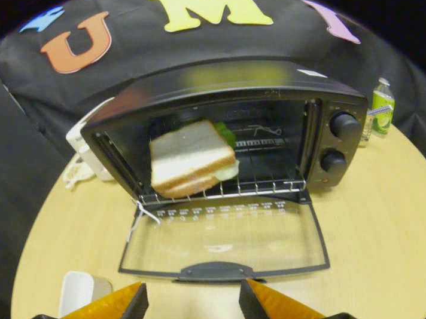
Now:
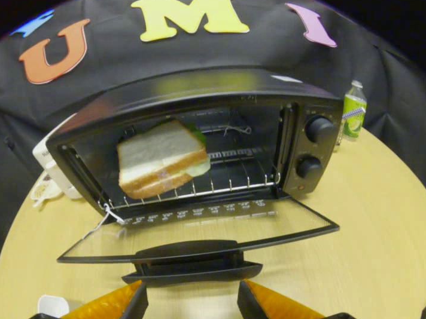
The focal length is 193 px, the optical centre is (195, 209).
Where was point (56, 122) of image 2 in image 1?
[89, 107]
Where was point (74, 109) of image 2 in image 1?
[106, 95]
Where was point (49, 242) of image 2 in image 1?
[79, 222]
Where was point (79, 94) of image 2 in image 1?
[107, 80]
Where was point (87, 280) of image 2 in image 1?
[114, 259]
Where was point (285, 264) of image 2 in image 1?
[302, 256]
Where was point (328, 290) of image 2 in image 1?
[339, 287]
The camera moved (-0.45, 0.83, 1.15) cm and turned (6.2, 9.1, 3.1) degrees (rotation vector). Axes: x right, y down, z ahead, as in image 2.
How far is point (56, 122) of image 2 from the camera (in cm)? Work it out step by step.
Same point in image 1: (89, 107)
Lens distortion: too large to triangulate
Depth ~ 50.8 cm
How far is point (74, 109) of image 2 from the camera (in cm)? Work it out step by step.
Same point in image 1: (106, 95)
Lens distortion: too large to triangulate
Depth ~ 49.3 cm
